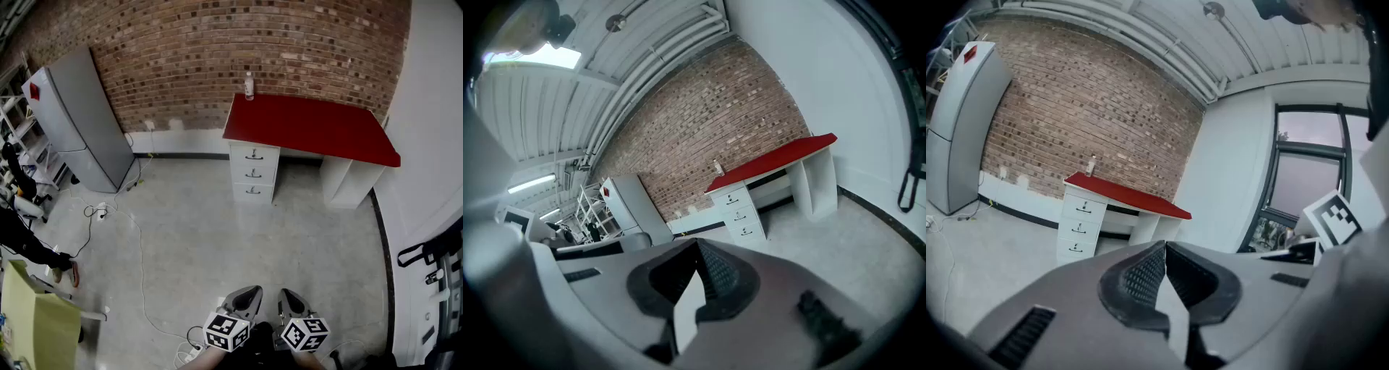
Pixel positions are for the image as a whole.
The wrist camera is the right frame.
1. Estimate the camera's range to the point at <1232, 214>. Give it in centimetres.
Approx. 111.2 cm
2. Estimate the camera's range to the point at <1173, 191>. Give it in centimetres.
Approx. 190.8 cm
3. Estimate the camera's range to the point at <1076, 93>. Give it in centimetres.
Approx. 97.1 cm
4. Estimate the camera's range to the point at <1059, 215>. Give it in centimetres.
Approx. 115.0 cm
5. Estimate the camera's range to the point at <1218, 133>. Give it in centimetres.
Approx. 153.5 cm
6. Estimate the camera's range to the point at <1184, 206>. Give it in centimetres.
Approx. 170.8 cm
